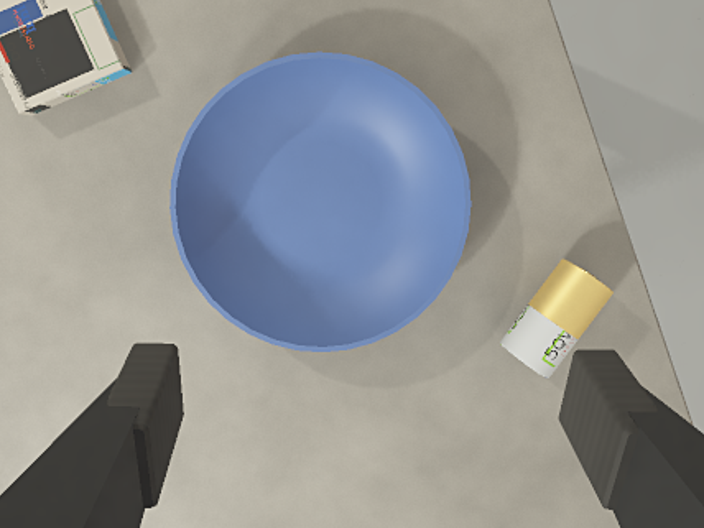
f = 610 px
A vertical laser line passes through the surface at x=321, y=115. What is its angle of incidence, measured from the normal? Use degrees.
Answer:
25°
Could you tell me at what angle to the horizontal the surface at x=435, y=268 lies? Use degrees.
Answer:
51°
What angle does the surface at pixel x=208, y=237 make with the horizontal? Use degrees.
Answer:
42°
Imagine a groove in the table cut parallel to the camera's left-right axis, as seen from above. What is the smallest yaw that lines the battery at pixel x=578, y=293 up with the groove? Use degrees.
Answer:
55°
